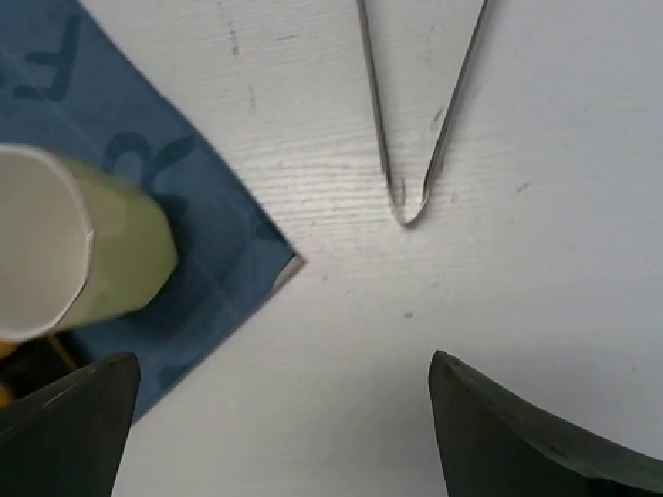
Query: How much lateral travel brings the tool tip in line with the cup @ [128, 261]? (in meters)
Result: Left: 0.077 meters.
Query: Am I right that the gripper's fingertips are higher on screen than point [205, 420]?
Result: Yes.
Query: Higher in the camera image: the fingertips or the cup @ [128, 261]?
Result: The cup @ [128, 261].
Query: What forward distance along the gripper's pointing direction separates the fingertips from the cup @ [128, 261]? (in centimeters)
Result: 9.8 centimeters.
